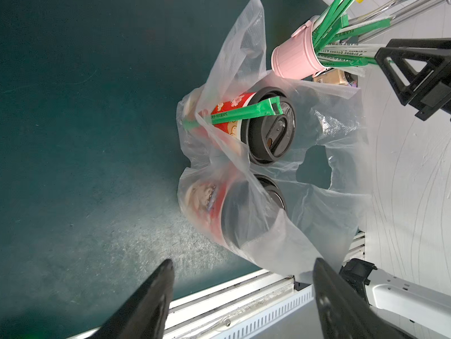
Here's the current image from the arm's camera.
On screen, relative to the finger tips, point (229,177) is higher.
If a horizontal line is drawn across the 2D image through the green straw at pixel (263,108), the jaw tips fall below it.
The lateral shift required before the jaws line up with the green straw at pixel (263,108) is 1.8 cm to the right.
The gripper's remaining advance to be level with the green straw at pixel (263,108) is 11.2 cm.
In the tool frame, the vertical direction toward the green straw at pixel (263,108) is up.
